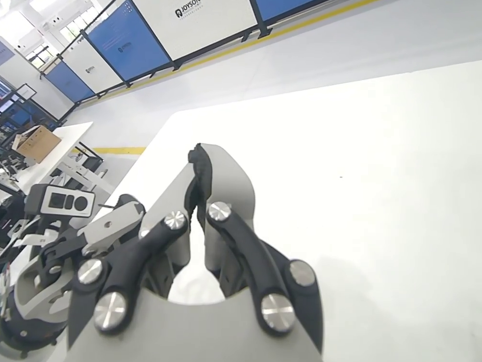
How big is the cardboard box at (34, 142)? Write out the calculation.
True span ~ 20.9 cm
Endpoints: (22, 133), (48, 153)
Span in the image = sqrt((48 - 22)**2 + (153 - 133)**2) = 33 px
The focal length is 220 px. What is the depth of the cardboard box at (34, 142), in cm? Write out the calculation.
Distance = focal length * true span / span in the image = 220 * 20.9 / 33 = 139.3 cm
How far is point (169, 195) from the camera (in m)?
0.102
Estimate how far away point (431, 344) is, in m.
0.187
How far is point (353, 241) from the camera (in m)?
0.262
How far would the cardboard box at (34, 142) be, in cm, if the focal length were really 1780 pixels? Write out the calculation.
Distance = focal length * true span / span in the image = 1780 * 20.9 / 33 = 1127.3 cm
